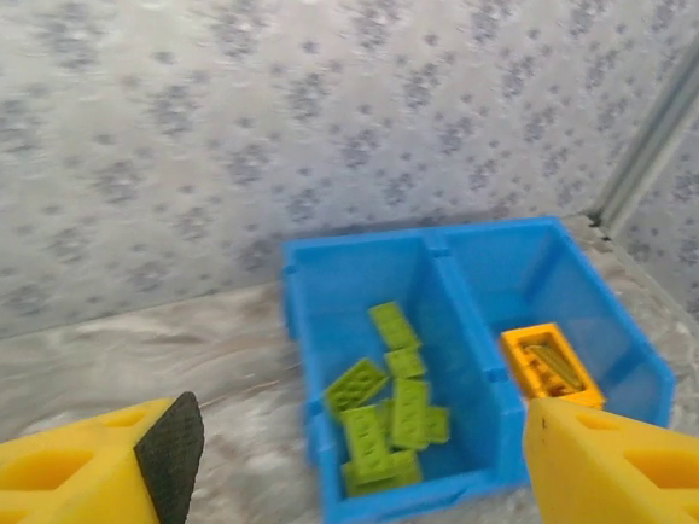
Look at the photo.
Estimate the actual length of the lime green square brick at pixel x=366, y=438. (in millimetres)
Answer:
approximately 61 mm
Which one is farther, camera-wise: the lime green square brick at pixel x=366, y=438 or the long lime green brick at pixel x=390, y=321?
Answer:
the long lime green brick
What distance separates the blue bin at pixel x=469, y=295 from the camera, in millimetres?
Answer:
approximately 435 mm
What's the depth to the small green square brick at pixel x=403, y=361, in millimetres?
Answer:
approximately 483 mm
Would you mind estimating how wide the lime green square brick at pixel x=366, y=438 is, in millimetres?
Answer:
approximately 33 mm
